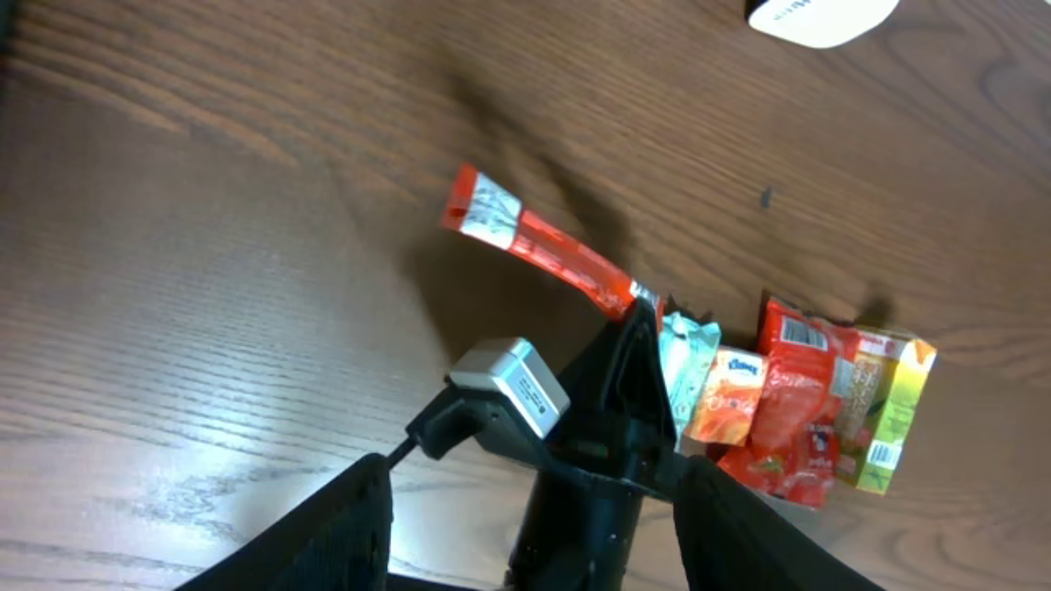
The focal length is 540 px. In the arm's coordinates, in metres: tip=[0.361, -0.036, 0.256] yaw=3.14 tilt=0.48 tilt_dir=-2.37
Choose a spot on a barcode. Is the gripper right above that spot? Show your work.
Barcode: pixel (797, 334)
Spot straight below the gripper: (383, 298)
Offset right in the image ≈ 0.316 m
Offset up in the image ≈ -0.035 m
Image right, in the arm's axes = (cos(yaw), sin(yaw)) = (cos(3.14), sin(3.14)) = (-1.000, 0.002)
Image up, in the arm's axes = (-sin(yaw), cos(yaw)) = (-0.002, -1.000)
Move = offset right × image right + offset up × image up = 0.316 × (-1.000, 0.002) + (-0.035) × (-0.002, -1.000) = (-0.316, 0.036) m
New position = tip + move = (0.361, -0.036) + (-0.316, 0.036) = (0.045, 0.000) m
Distance to move = √((-0.316)² + 0.036²) = 0.318 m
Lined up (within 0.02 m)? 0.318 ≥ 0.02, so no
